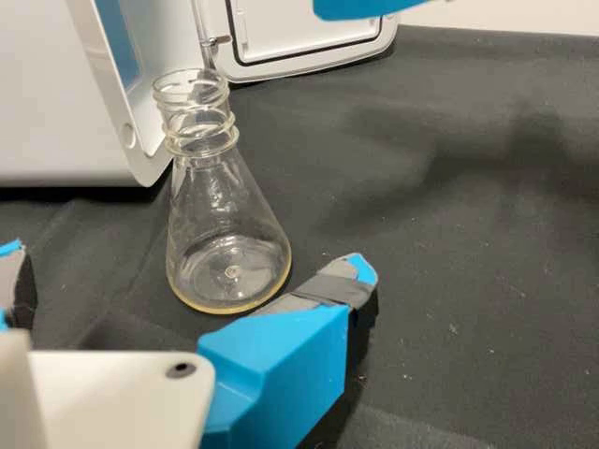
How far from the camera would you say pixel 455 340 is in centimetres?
23.8

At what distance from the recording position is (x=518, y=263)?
0.923 ft

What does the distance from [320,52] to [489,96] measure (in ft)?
0.729

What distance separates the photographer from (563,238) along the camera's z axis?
0.973ft

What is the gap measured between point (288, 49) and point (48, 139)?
335mm

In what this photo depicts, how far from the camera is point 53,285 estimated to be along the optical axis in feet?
0.961

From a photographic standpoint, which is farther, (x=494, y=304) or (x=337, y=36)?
(x=337, y=36)

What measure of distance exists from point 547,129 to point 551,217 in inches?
5.76

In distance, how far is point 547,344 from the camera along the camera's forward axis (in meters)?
0.233

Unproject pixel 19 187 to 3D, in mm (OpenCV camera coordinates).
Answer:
(-258, -36, 395)

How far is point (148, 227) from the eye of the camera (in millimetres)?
336

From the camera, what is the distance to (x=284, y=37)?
21.35 inches

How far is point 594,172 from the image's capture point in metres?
0.355

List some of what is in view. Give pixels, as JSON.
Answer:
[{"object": "clear glass conical flask", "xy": [225, 224]}]

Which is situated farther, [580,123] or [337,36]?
[337,36]

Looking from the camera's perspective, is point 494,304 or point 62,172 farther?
point 62,172

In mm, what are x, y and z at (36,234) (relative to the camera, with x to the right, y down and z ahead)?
(-208, 7, 339)

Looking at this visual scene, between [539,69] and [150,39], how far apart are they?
0.479 m
